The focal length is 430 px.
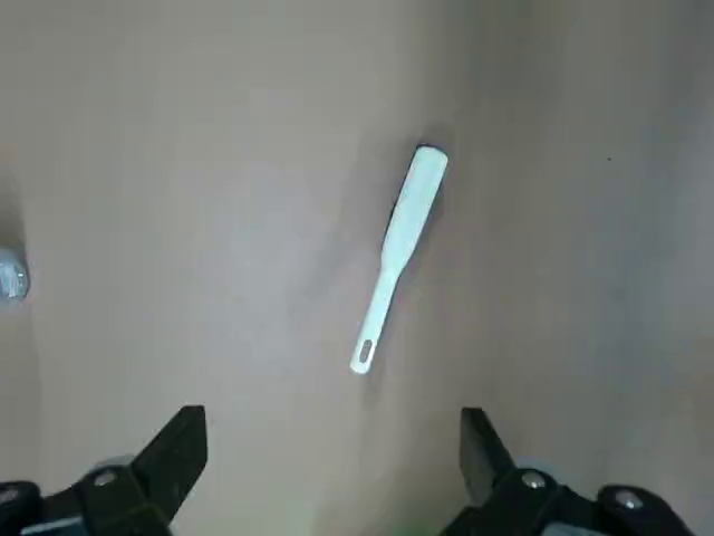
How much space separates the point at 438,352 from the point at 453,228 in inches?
6.76

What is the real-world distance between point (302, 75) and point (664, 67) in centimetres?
43.4

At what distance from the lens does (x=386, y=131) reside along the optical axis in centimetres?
53.3

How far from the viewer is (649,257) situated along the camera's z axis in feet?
1.86

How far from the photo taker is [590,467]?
2.094 feet

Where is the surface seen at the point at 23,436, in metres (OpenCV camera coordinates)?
(-0.492, 0.238, 0.630)

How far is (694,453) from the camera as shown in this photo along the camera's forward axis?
0.63 meters

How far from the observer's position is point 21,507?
0.300 feet

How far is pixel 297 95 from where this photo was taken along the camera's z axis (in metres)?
0.52

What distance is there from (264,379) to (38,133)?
16.77 inches

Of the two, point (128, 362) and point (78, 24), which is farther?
point (128, 362)

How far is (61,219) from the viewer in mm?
560

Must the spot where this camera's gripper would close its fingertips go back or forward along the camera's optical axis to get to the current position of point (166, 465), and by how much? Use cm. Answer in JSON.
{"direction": "back", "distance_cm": 4.2}

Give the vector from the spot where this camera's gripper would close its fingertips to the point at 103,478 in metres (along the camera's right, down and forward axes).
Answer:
(-0.050, -0.004, -0.058)

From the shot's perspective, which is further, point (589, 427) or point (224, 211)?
point (589, 427)

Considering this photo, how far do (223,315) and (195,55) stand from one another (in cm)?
32.7

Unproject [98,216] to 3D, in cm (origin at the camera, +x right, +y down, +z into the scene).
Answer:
(-33.8, -7.6, 55.8)

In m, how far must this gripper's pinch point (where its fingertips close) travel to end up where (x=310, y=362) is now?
0.46

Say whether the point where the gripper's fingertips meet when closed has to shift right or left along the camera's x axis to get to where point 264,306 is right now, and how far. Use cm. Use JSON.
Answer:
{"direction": "left", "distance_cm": 11.9}

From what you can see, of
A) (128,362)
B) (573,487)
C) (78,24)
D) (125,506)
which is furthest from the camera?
(573,487)

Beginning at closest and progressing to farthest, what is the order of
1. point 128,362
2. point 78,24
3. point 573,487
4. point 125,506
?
point 125,506
point 78,24
point 128,362
point 573,487

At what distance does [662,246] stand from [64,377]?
2.755 feet

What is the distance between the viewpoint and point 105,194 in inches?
21.75

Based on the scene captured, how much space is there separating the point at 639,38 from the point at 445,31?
23.0 centimetres

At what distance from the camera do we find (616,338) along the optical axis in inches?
23.33

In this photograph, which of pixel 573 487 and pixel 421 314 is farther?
pixel 573 487

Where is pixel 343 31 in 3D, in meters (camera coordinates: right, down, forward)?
(-0.019, -0.286, 0.508)
